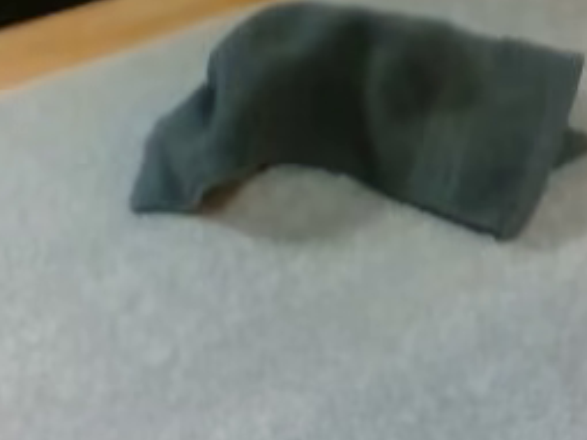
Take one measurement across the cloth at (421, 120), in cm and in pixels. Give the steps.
Real size ≈ 19.3 cm
Edges: (183, 102), (573, 132)
Apparent size = √((573 - 183)² + (132 - 102)²) = 391 px
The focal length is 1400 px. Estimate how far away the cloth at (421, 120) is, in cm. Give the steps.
Depth = focal length × real size / apparent size = 1400 × 19.3 / 391 = 69.1 cm
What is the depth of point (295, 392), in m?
0.583
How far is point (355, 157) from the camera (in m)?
0.694
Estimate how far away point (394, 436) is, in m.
0.570
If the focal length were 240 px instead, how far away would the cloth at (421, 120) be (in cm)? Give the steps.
Depth = focal length × real size / apparent size = 240 × 19.3 / 391 = 11.8 cm
